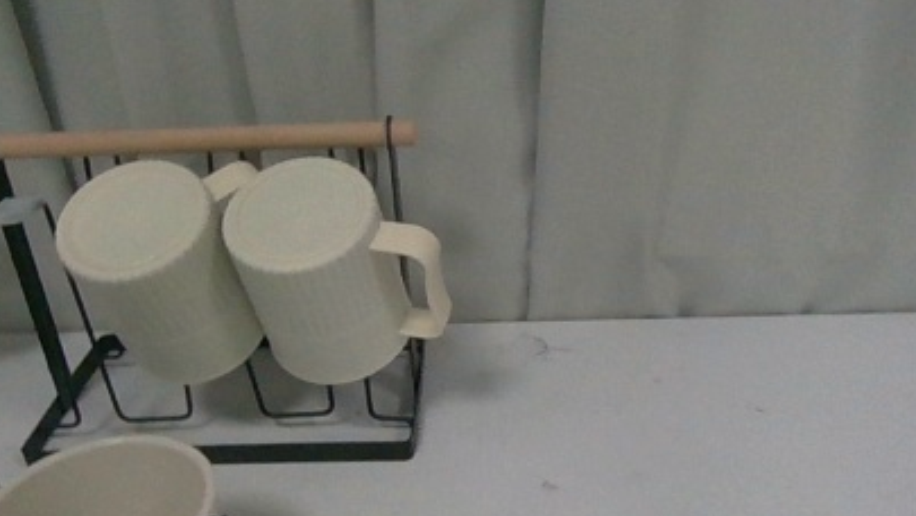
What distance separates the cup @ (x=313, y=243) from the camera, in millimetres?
417 millimetres

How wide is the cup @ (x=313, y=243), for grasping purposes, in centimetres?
8.6 centimetres

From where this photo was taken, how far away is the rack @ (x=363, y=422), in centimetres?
53.5 centimetres

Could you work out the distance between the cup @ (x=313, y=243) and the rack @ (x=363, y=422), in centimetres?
15.2 centimetres

